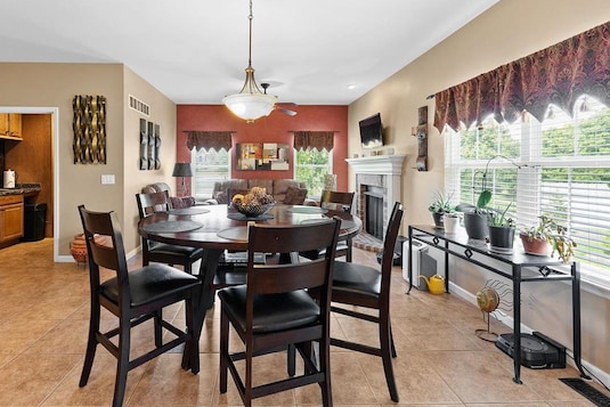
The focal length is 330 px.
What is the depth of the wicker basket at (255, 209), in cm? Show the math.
Edges: (231, 204), (272, 206)
True size ~ 29.7 cm
Apparent size = sqrt((272 - 231)**2 + (206 - 204)**2) = 41 px
Distance = focal length * true size / apparent size = 330 * 29.7 / 41 = 239.0 cm
